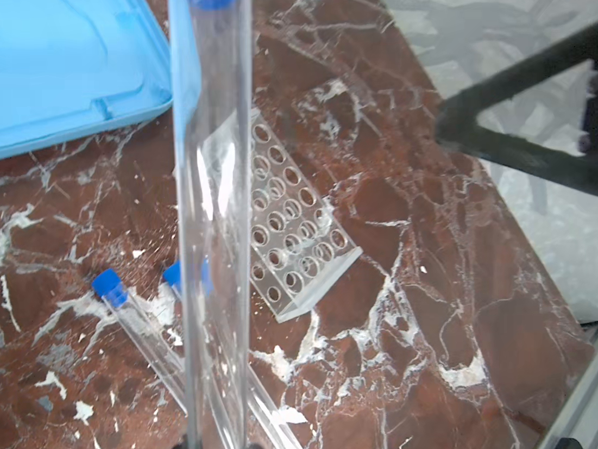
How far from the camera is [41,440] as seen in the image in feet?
0.521

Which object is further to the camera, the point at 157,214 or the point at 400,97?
the point at 400,97

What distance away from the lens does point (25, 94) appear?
0.217 metres

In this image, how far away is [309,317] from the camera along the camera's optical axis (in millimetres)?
288

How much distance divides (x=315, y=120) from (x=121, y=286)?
25.1 cm

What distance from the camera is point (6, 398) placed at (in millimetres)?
156

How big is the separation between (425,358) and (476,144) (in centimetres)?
22.5

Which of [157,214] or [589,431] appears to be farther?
[589,431]

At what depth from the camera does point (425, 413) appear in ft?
1.037

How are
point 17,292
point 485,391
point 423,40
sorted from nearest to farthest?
point 17,292 < point 485,391 < point 423,40

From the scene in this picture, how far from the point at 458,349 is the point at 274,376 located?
0.199 m

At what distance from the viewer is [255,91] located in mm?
349

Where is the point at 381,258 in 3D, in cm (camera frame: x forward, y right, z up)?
(35.8, 7.1, -3.1)

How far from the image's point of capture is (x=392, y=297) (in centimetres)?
34.7

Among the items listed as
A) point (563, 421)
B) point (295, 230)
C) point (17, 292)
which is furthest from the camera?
point (563, 421)

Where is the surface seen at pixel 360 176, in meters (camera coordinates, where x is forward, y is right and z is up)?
(0.387, 0.056, 0.042)

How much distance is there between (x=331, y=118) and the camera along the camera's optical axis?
39.7cm

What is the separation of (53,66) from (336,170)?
251 mm

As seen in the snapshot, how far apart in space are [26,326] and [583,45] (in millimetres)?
273

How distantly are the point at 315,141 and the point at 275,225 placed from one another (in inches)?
4.27

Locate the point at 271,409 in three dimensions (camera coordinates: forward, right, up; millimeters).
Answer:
(240, -19, -117)

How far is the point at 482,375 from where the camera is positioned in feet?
1.225

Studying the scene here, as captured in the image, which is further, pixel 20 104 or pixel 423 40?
pixel 423 40
